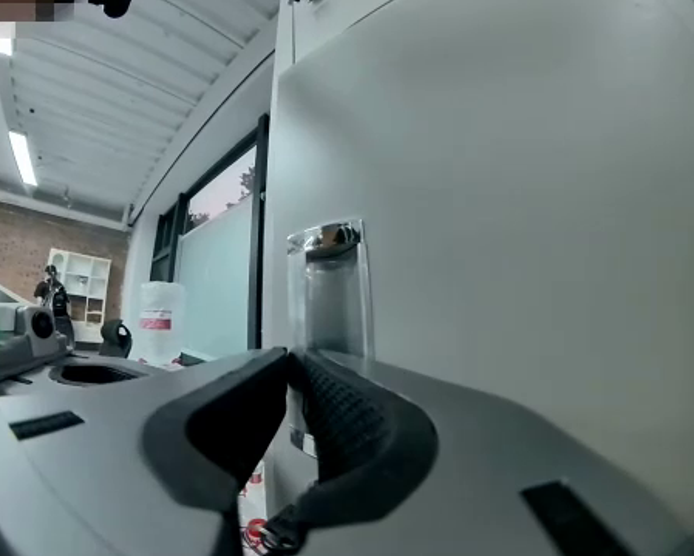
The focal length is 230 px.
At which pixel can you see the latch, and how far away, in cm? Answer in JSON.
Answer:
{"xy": [329, 283], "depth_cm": 11.7}

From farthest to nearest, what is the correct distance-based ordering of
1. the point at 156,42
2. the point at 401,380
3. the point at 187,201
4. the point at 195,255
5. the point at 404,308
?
the point at 187,201 > the point at 195,255 > the point at 156,42 > the point at 404,308 > the point at 401,380

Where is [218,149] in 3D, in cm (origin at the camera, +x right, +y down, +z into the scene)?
(-109.5, -110.9, 162.5)

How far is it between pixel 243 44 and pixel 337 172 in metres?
1.822

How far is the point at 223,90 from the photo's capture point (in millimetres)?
1178

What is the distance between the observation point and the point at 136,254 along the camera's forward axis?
2381 millimetres

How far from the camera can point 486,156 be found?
0.300 feet

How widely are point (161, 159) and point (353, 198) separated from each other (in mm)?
2893

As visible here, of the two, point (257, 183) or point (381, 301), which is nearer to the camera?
point (381, 301)

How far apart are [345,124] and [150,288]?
4.393ft

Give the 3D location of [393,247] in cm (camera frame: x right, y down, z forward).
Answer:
(2.1, -1.3, 10.8)

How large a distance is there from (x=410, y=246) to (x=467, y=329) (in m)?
0.043

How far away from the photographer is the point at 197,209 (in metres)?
2.039

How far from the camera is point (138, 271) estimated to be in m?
2.388

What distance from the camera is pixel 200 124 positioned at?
1373 mm

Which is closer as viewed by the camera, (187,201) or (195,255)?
(195,255)

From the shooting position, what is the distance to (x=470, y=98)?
0.304ft

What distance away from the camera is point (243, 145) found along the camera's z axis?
62.33 inches
